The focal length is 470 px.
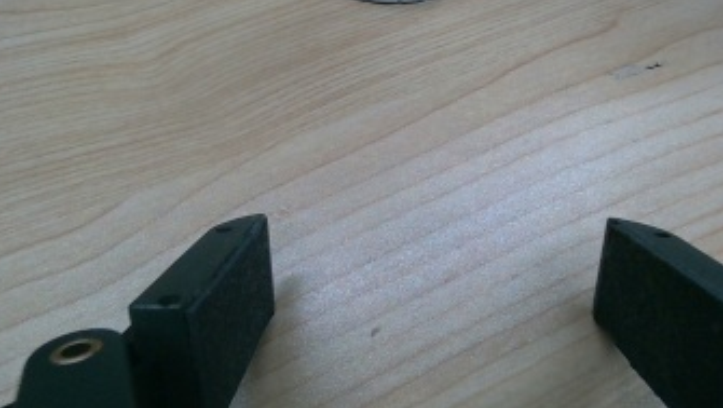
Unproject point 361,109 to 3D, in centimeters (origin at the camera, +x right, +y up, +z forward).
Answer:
(0.0, 3.0, 15.1)

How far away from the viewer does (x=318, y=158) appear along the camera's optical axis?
14.2 centimetres

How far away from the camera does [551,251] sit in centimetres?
11.9

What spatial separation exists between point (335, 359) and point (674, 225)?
0.112m

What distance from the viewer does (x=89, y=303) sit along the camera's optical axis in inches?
4.64

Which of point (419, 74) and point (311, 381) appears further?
point (419, 74)

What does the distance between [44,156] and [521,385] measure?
5.81 inches

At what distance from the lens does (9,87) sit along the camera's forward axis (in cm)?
16.2

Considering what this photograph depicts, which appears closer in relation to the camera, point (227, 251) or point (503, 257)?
point (227, 251)

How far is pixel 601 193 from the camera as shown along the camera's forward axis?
127 mm

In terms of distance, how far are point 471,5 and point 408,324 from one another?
0.128m

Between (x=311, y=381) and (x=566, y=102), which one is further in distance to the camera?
(x=566, y=102)

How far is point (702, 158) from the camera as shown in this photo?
0.130 metres

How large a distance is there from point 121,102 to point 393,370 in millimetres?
123

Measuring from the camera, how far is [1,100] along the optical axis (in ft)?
0.521

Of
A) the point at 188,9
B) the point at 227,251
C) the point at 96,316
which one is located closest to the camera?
the point at 227,251

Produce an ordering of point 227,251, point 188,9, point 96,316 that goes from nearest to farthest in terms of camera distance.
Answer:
point 227,251 < point 96,316 < point 188,9

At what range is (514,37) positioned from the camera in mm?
166

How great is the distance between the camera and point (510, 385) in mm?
99

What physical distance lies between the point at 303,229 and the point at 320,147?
0.029m

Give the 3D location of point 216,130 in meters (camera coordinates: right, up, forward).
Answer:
(-0.045, 0.023, 0.149)

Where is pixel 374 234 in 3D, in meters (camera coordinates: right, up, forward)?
(0.004, -0.008, 0.124)

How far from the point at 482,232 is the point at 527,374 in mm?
38
